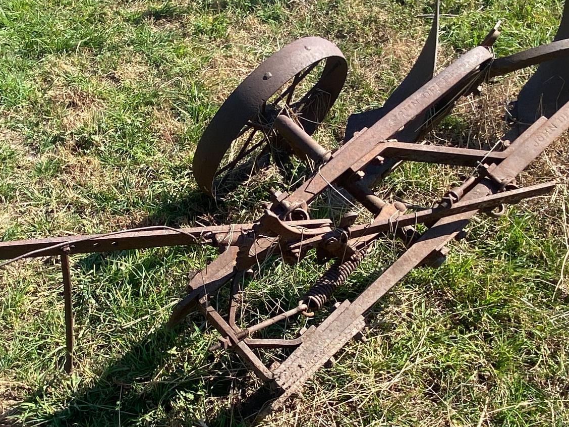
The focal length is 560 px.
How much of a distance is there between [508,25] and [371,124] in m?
2.06

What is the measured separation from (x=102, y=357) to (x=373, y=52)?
2980 mm

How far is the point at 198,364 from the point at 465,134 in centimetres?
231

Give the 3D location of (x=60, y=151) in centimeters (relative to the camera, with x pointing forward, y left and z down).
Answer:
(356, 146, -40)

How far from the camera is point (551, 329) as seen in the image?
2833mm

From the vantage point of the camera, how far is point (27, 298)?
9.22 feet

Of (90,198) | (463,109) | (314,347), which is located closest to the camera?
(314,347)

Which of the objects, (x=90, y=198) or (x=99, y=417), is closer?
(x=99, y=417)

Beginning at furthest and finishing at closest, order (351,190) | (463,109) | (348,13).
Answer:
1. (348,13)
2. (463,109)
3. (351,190)

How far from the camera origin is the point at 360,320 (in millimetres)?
2340

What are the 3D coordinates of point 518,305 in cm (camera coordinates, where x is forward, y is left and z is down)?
(292, -116, 47)

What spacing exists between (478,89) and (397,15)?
5.37 ft

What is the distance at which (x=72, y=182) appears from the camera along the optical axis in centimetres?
339

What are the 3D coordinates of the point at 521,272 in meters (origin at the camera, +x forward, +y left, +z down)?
(3.05, -1.23, 0.32)

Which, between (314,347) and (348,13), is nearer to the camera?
(314,347)

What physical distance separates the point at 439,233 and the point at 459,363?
24.3 inches

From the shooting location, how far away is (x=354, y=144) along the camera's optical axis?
8.69 feet

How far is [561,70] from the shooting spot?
3.59 metres

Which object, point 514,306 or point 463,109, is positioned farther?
point 463,109

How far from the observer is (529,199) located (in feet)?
11.0

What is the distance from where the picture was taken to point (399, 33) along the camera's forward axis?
454cm

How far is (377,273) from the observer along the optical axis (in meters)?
3.01

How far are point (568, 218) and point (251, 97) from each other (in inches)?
76.8
